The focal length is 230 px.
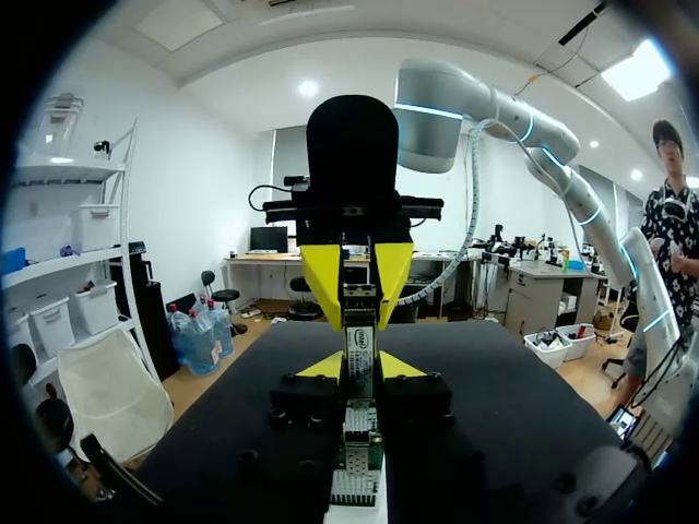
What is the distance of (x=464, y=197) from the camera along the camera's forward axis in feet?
9.114

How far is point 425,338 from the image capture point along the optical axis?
0.555 meters

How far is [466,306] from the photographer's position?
7.830 feet

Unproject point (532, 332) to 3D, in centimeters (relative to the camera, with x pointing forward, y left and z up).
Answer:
(151.4, -148.6, -56.5)

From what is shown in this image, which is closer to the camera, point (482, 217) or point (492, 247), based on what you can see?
point (492, 247)

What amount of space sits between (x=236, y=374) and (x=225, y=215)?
8.723ft

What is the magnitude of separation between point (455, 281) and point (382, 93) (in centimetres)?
243.7

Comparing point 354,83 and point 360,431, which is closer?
point 360,431

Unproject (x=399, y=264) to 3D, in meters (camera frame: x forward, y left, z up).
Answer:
(0.139, -0.024, 0.001)

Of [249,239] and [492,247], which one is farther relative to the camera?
[249,239]

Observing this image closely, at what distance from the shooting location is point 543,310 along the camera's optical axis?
1.482 metres

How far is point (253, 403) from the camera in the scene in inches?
11.84

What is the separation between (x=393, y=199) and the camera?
0.174 metres

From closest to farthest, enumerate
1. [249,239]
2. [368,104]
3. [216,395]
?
[368,104] → [216,395] → [249,239]

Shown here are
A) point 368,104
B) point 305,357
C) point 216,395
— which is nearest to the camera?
point 368,104

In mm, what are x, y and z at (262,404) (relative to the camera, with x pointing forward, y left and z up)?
(302, 159, -225)

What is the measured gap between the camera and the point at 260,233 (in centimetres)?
303.8

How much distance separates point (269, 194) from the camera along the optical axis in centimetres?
304.4

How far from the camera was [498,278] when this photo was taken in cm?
204.8

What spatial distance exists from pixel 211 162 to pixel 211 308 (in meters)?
1.667

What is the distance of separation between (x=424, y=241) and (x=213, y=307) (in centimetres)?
250.6

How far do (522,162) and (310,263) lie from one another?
3.689 m

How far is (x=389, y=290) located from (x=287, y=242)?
3093mm
